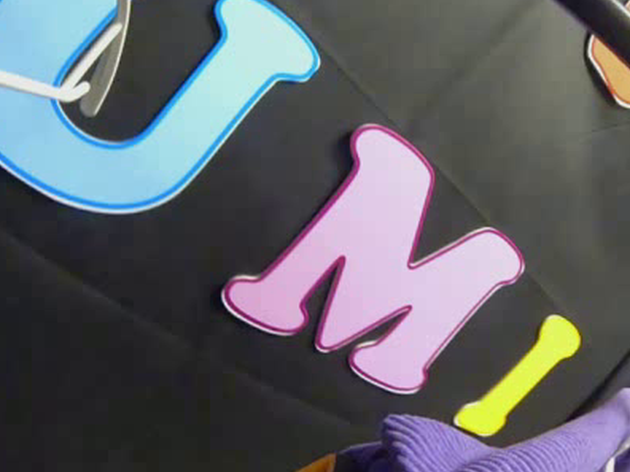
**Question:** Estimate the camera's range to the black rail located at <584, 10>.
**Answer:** 5.3 inches.

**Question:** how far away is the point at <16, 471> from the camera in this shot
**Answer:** 21.3 inches.

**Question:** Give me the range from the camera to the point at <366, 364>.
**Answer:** 25.4 inches.

